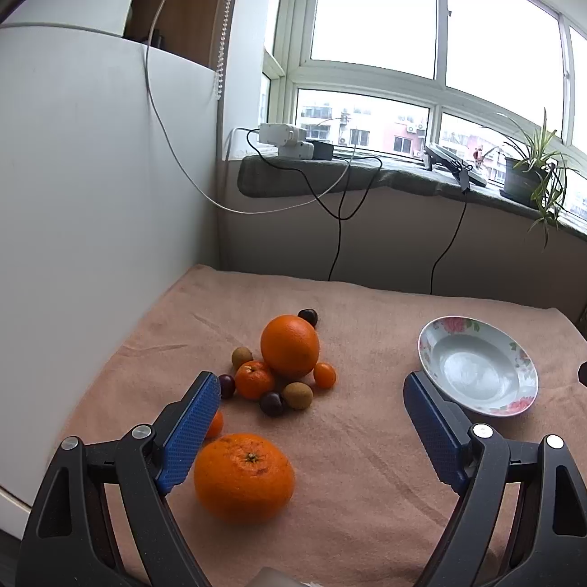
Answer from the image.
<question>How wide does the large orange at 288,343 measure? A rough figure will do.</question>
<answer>approx. 6 centimeters</answer>
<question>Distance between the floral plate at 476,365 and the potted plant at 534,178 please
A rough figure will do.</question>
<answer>approx. 48 centimeters</answer>
